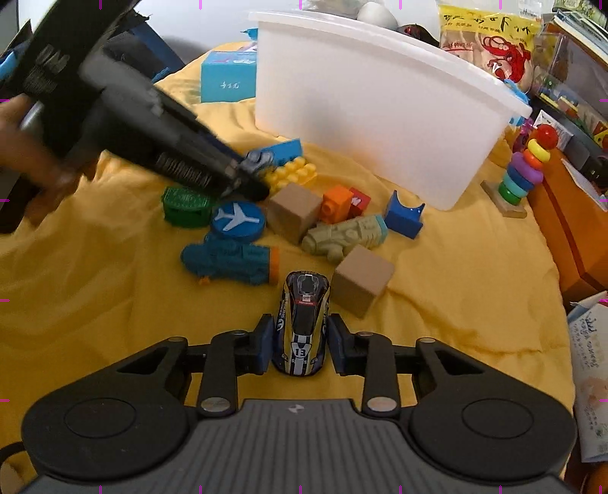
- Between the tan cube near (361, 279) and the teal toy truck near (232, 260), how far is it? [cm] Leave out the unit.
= 7.9
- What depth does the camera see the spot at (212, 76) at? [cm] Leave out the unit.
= 31.6
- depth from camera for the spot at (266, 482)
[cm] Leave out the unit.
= 3.5
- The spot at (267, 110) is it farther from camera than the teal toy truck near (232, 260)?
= yes
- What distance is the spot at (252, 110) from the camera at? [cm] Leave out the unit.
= 32.4
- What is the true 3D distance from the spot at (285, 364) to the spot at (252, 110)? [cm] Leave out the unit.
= 30.7
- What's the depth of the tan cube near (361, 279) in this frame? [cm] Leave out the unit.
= 16.3
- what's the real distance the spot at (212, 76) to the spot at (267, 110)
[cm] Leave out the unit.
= 12.1
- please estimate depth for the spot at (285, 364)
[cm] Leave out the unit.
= 13.2
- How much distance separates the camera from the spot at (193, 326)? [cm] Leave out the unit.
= 15.8
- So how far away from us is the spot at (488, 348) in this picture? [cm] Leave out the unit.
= 16.4
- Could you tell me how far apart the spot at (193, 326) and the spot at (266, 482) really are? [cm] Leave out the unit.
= 13.7
